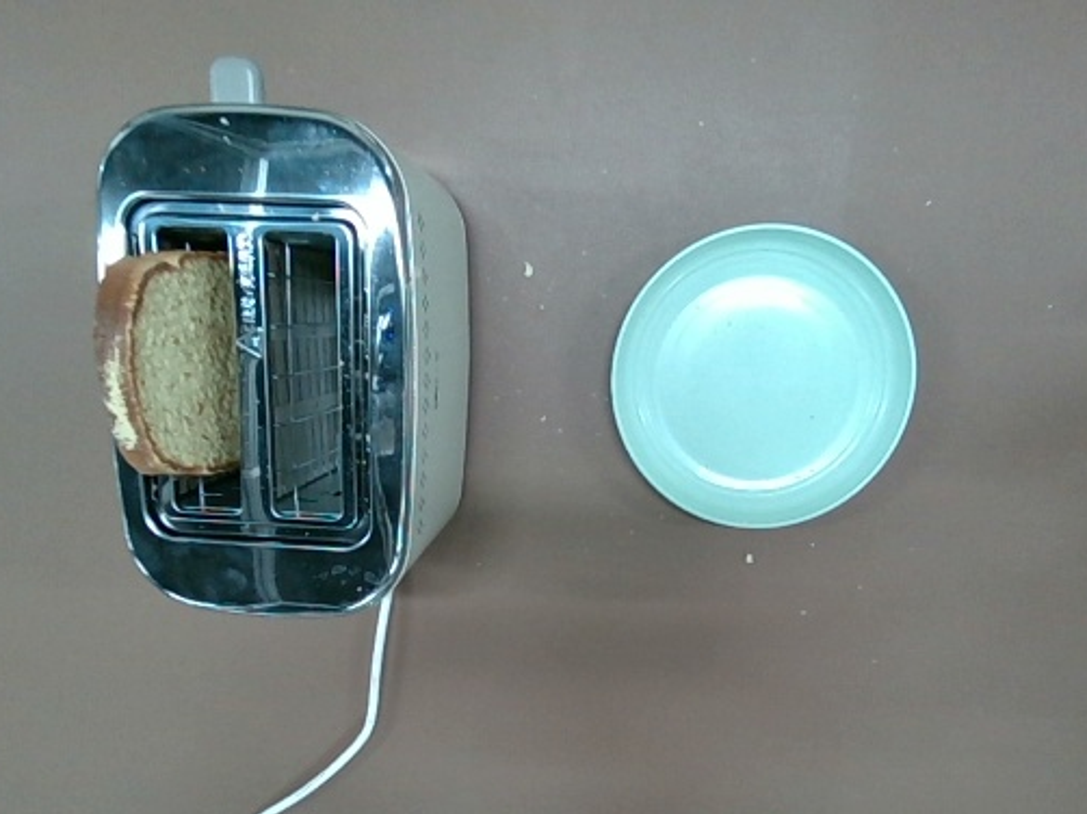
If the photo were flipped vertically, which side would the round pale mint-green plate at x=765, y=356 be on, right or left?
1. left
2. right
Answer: 2.
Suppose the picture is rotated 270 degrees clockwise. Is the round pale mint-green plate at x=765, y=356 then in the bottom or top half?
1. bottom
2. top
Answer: 2.
